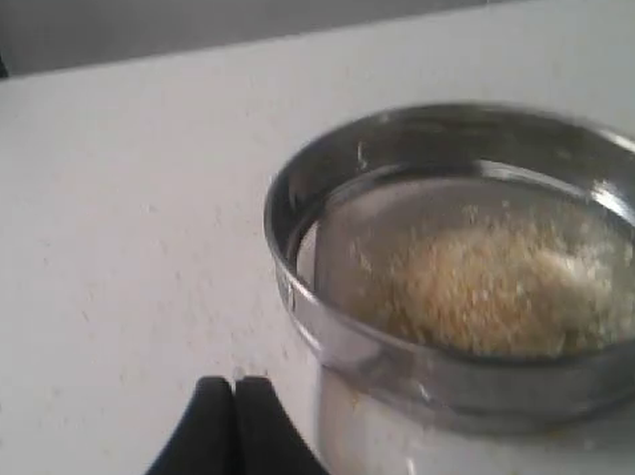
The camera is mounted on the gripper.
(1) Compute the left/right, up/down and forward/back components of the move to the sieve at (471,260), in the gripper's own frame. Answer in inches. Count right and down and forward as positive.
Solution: +4.9, +2.0, +8.2
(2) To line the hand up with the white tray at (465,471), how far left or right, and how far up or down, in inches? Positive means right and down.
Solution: +3.9, +4.4
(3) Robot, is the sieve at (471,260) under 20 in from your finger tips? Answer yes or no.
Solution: Yes
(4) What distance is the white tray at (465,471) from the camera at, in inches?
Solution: 10.8
